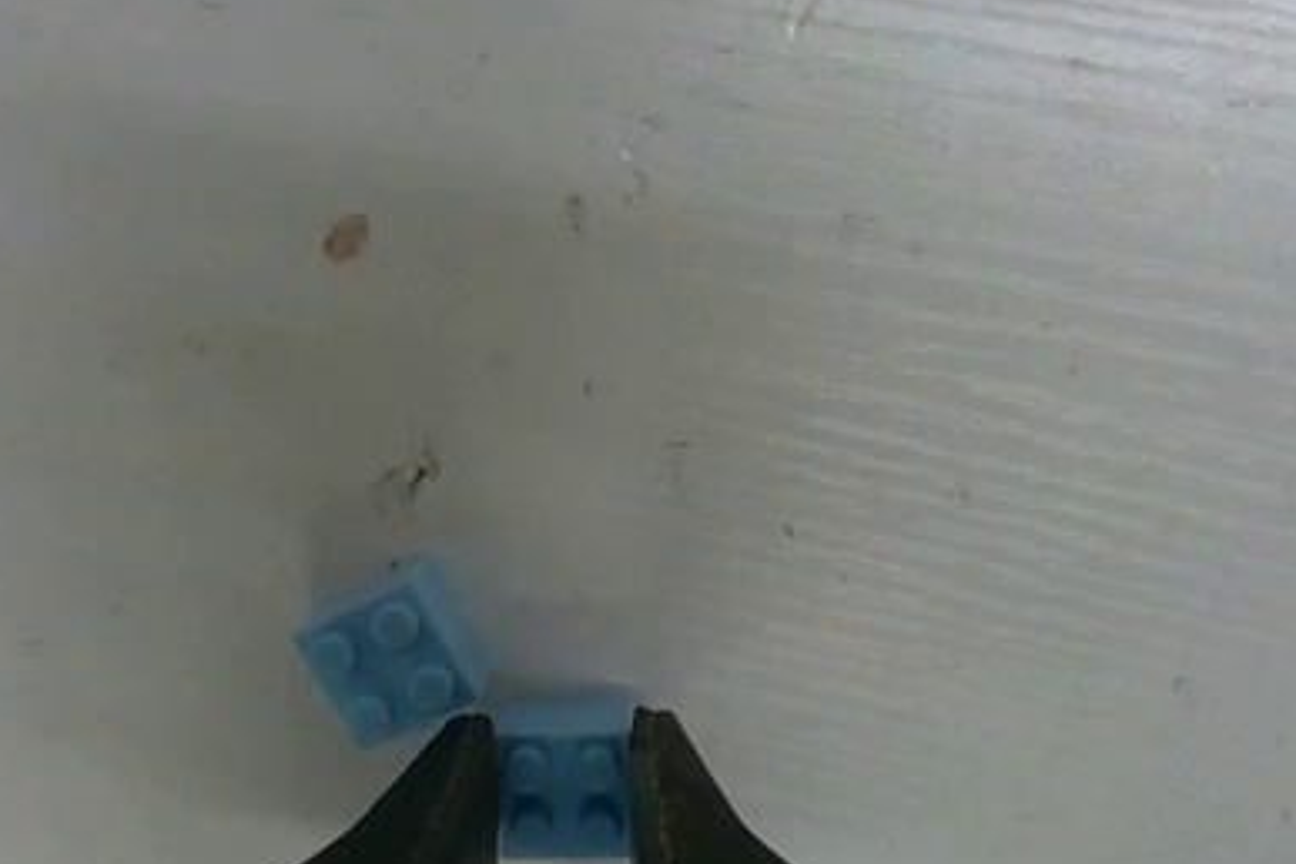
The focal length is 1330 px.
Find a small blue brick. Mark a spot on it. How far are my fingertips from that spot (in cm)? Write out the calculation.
Where the fingertips would meet: pixel (566, 743), depth ≈ 14.9 cm
Small blue brick: pixel (393, 654), depth ≈ 14.9 cm
Forward = object depth - fingertip depth = 14.9 - 14.9 = 0.0 cm
Right of the fingertips ≈ -1.9 cm
Down from the fingertips ≈ -1.0 cm
Distance = √(forward² + right² + down²) = √(0.0² + (-1.9)² + (-1.0)²) = 2.1 cm
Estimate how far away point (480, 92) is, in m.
0.135
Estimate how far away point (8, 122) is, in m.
0.138
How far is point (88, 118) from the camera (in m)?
0.137
